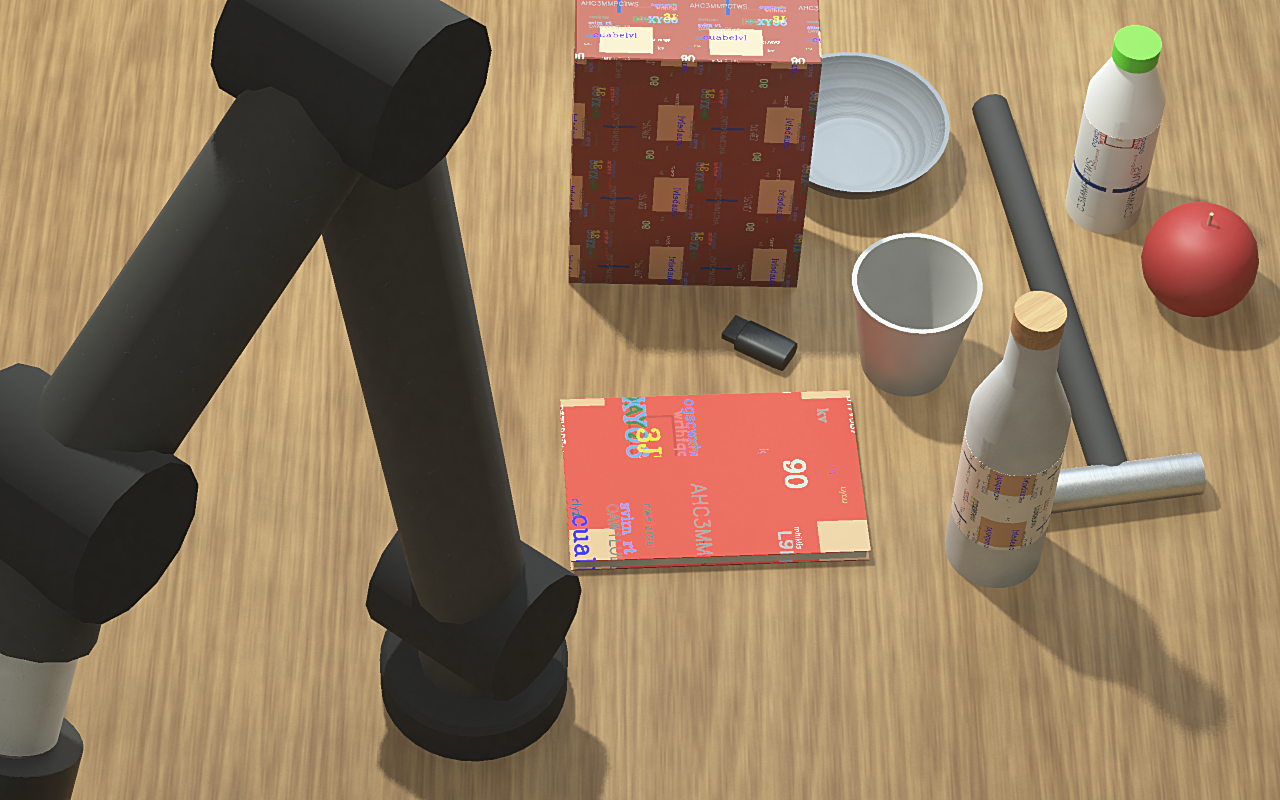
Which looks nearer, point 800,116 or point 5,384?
point 5,384

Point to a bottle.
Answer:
(1118, 135)

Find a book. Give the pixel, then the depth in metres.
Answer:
(712,480), 2.148 metres

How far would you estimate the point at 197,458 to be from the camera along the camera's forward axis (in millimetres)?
2157

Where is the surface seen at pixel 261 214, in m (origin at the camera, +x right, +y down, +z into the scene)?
(-0.166, -0.081, 1.513)

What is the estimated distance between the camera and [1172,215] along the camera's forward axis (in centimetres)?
222.9

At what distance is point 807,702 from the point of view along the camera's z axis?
2.062m

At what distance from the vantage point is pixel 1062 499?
2137mm

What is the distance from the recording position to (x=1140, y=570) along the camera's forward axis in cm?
213.0

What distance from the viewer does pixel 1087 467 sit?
2148 millimetres

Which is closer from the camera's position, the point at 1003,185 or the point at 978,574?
the point at 978,574

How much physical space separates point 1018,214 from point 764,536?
31.0 centimetres

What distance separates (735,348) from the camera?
2.220 metres

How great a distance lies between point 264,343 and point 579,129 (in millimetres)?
254

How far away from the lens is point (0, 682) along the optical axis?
1.571 metres

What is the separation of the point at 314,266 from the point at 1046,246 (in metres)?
0.479

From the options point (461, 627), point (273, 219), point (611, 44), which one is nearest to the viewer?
point (273, 219)

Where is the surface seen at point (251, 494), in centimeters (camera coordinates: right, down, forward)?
(-24.1, 5.9, 214.1)

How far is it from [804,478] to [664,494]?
89 mm
